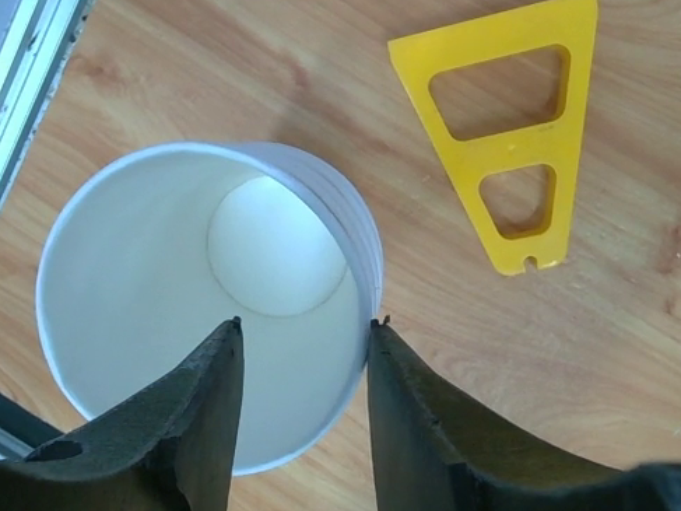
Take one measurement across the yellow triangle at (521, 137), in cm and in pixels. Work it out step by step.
Real size ≈ 12.2 cm
Opposite edges: (491, 16), (553, 264)
Size in pixels = √((553 - 491)² + (264 - 16)²) = 256 px
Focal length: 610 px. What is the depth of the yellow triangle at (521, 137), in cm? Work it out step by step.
Depth = focal length × real size / size in pixels = 610 × 12.2 / 256 = 29.1 cm
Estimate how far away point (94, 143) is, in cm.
33.3
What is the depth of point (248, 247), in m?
0.250
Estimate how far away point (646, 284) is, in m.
0.310
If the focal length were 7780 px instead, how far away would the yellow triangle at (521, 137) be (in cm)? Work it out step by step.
Depth = focal length × real size / size in pixels = 7780 × 12.2 / 256 = 370.8 cm
